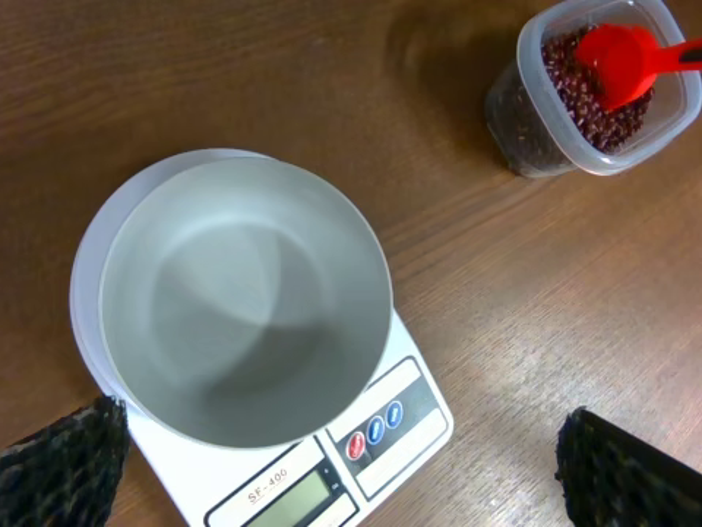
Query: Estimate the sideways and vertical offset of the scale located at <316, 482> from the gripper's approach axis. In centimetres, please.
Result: left: 1.8 centimetres, down: 14.6 centimetres
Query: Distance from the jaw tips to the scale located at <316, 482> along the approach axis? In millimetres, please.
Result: 107 millimetres
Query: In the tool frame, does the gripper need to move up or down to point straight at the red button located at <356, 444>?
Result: down
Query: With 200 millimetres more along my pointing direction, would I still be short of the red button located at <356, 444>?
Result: no
